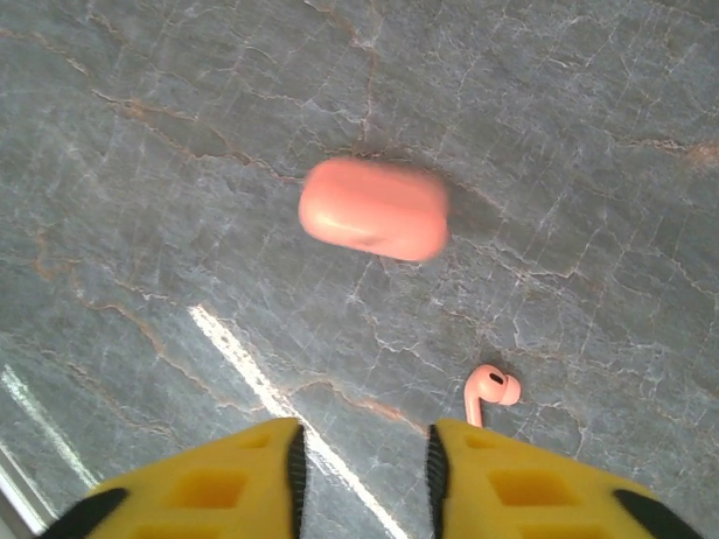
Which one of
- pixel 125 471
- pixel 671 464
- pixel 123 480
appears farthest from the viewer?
pixel 125 471

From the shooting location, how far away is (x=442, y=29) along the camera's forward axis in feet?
0.68

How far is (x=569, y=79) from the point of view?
0.649 ft

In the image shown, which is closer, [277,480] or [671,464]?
[277,480]

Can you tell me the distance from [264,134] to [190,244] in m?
0.07

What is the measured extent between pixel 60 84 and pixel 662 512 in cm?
30.5

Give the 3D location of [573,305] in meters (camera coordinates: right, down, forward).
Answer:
(0.094, 0.016, 0.198)

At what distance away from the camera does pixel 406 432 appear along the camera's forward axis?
213mm

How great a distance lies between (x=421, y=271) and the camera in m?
0.21

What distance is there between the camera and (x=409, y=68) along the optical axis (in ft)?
0.69

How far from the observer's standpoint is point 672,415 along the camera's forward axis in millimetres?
191

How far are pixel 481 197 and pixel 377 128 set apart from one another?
0.06 m

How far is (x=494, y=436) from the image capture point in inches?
3.15

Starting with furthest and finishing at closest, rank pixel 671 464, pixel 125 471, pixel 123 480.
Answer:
pixel 125 471
pixel 671 464
pixel 123 480

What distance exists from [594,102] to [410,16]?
0.09 m

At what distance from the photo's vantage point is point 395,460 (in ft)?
0.70

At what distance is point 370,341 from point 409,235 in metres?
0.07

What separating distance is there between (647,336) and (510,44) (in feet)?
0.47

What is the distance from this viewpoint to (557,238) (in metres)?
0.20

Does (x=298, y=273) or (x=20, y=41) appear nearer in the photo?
(x=298, y=273)

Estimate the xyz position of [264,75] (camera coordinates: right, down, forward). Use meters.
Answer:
(-0.047, -0.096, 0.224)

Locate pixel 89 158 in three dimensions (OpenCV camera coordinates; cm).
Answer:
(-14.4, -5.9, 24.3)
